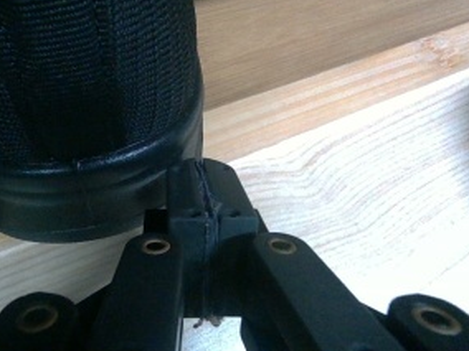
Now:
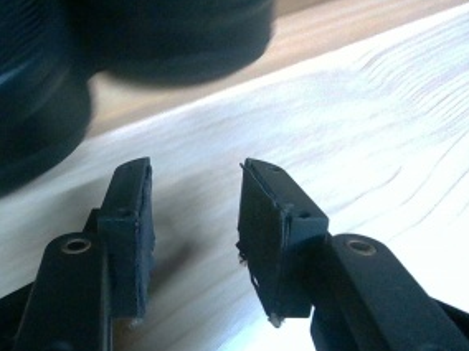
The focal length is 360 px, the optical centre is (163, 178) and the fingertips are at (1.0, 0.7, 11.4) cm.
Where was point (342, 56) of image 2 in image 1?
[280, 153]
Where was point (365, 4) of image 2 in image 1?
[311, 92]
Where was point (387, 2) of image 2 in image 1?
[339, 86]
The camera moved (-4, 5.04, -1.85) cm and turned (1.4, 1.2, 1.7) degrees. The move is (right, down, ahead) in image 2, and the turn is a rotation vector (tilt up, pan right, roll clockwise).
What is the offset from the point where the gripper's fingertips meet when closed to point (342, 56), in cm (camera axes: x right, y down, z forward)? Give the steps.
Same point in image 1: (280, 153)
Lens distortion: small
Without the rotation = (280, 153) rotated by (-1.4, -1.2, -1.7) degrees = (271, 159)
Parallax in y = 159 - 56 = 103 px
Pixels from centre = 159 - 178 = -19 px
Depth = (focal length * move down - pixels from centre * move ahead) / parallax = (360 * 5.04 - (-19) * (-1.85)) / 103 = (1814.4 - 35.15) / 103 = 1779.25 / 103 = 17.3 cm
Right of the camera = (x - centre x) * depth / focal length = (342 - 163) * 17.3 / 360 = 8.6 cm
Down from the camera = (y - centre y) * depth / focal length = (56 - 178) * 17.3 / 360 = -5.9 cm
From the fingertips = (right, down, depth) - fingertips = (8.6, -5.9, 17.3) - (1.0, 0.7, 11.4) = (7.6, -6.6, 5.9) cm
Is that point where the fingertips would close? no
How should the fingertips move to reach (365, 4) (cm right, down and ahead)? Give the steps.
Same point in image 1: (311, 92)
Lens distortion: small
Without the rotation = (311, 92) rotated by (-1.4, -1.2, -1.7) degrees = (299, 98)
Parallax in y = 98 - 4 = 94 px
Pixels from centre = 98 - 178 = -80 px
Depth = (focal length * move down - pixels from centre * move ahead) / parallax = (360 * 5.04 - (-80) * (-1.85)) / 94 = (1814.4 - 148) / 94 = 1666.4 / 94 = 17.7 cm
Right of the camera ≈ 10.1 cm
Down from the camera ≈ -8.7 cm
From the fingertips = (right, down, depth) - fingertips = (10.1, -8.7, 17.7) - (1.0, 0.7, 11.4) = (9.1, -9.4, 6.3) cm
Is that point where the fingertips would close? no
